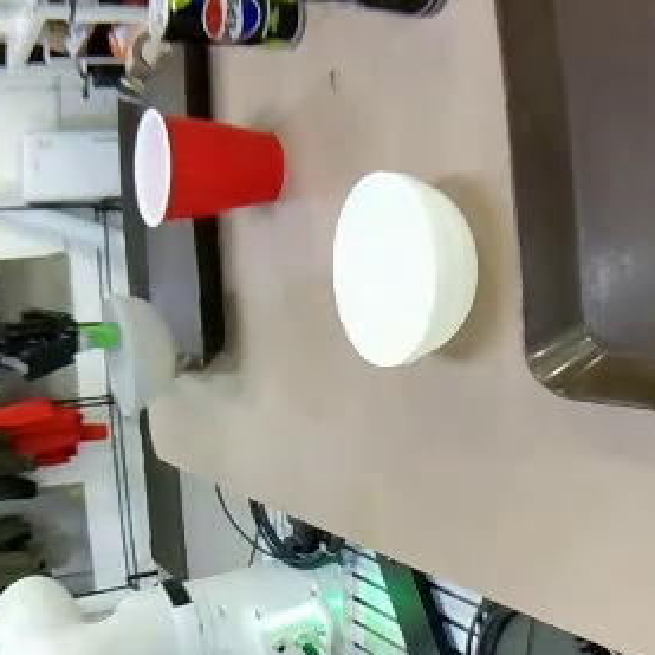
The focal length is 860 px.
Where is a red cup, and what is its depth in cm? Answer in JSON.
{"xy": [199, 169], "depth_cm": 64.4}
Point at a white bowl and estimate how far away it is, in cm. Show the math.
Position in the image: (405, 244)
Endpoints: (405, 176), (405, 362)
Apparent size = 362 - 176 = 186 px
Physical size ≈ 10.4 cm
Depth = focal length * physical size / apparent size = 860 * 10.4 / 186 = 48.1 cm
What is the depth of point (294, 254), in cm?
69.8
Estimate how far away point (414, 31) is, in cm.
50.0
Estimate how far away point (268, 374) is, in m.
0.780
